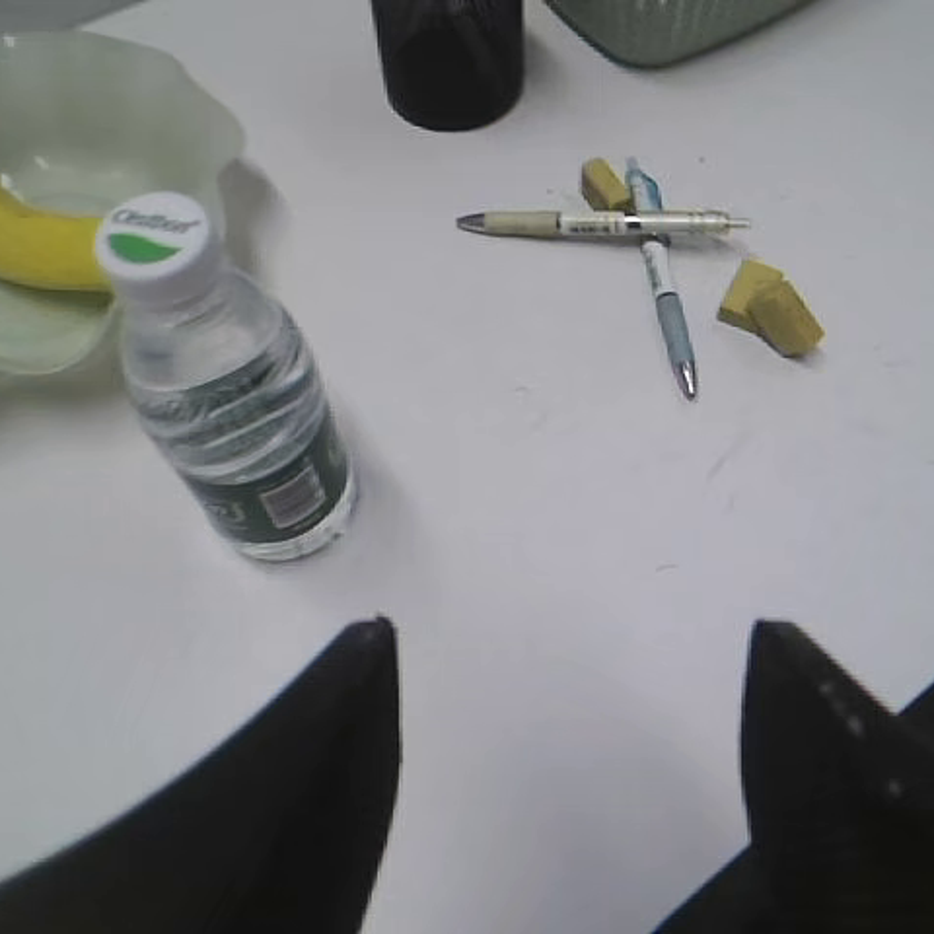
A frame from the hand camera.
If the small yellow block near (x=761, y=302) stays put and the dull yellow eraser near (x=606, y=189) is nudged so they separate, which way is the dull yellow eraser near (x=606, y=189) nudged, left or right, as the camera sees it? left
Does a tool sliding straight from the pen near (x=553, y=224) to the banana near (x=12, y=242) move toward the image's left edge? yes
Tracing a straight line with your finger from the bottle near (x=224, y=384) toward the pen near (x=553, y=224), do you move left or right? right
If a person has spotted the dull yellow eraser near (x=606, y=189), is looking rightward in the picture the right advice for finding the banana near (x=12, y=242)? no
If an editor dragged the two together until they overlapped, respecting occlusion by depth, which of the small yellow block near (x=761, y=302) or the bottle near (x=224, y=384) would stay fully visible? the bottle
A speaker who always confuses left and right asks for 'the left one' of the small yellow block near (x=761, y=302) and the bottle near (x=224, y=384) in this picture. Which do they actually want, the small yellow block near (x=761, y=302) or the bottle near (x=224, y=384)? the small yellow block
